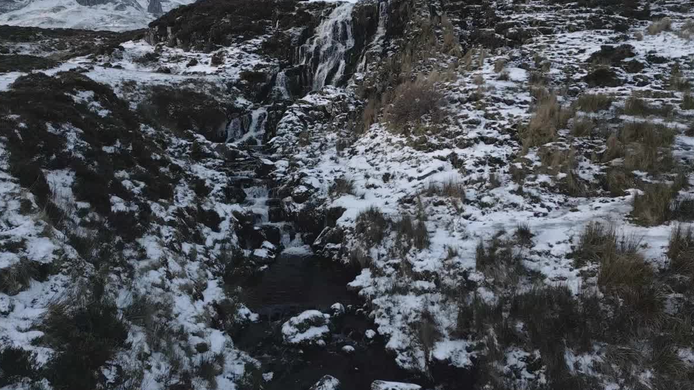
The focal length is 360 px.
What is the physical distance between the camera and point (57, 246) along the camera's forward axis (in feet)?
18.0

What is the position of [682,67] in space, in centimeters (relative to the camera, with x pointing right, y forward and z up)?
(1076, 1131, 410)

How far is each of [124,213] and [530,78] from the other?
43.0 feet

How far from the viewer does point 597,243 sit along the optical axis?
19.6 feet

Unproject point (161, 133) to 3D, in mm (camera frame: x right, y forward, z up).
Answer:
(-6788, 13356, 2240)

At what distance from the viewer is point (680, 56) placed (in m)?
11.9

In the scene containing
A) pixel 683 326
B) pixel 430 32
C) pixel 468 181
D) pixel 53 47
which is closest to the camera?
pixel 683 326

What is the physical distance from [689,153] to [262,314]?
973cm

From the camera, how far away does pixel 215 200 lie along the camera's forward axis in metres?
11.3

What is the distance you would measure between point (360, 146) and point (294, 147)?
3.07 metres

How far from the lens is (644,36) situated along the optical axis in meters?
14.8

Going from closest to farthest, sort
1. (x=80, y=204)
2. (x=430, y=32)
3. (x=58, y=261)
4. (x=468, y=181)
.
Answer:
(x=58, y=261) < (x=80, y=204) < (x=468, y=181) < (x=430, y=32)

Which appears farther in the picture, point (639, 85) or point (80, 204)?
point (639, 85)

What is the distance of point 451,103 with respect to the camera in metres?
12.3

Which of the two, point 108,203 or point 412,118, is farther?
point 412,118

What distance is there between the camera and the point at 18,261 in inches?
191

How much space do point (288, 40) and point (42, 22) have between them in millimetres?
55194

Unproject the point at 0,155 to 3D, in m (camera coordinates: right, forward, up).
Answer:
(-6.42, 6.82, 0.73)

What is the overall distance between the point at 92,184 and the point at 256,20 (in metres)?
25.9

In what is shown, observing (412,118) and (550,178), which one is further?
(412,118)

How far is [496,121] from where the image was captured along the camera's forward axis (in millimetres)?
10635

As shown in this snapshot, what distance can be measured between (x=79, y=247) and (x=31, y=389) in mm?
2909

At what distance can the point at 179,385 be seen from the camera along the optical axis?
193 inches
